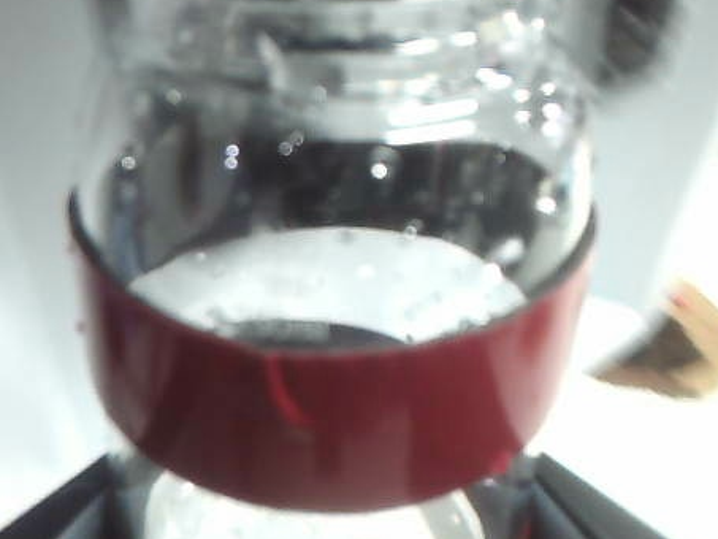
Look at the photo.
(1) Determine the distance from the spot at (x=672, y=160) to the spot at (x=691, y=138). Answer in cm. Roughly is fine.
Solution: 1 cm
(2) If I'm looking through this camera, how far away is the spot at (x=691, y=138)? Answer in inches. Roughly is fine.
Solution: 9 in
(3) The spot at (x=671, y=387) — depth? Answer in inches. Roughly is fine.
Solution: 11 in
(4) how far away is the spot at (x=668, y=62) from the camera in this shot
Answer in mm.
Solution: 210 mm
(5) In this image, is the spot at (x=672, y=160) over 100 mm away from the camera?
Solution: yes
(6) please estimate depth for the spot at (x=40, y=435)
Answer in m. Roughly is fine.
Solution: 0.16 m
